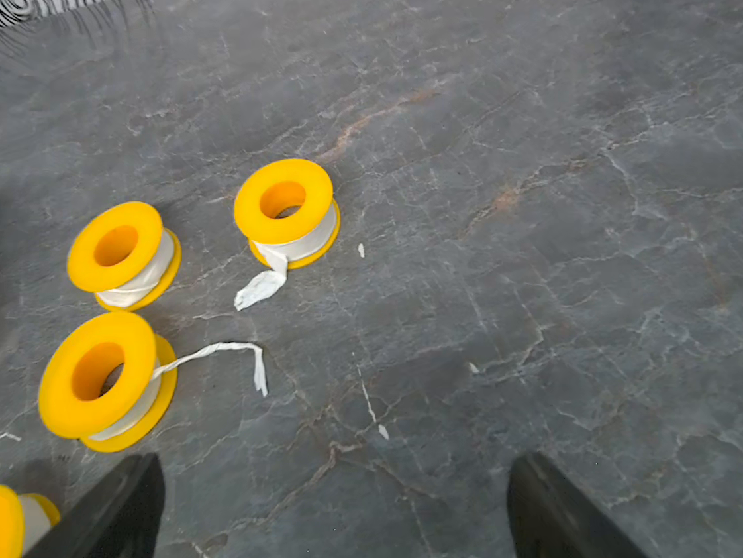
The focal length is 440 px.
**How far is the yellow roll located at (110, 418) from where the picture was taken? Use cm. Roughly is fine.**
About 20 cm.

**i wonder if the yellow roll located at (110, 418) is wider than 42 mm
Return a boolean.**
True

